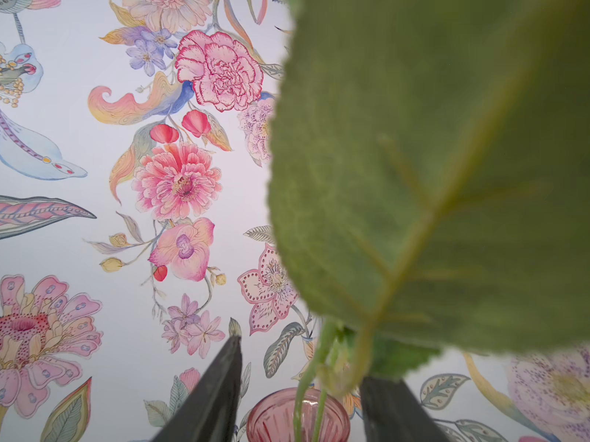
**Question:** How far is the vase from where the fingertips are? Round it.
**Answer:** 8 inches.

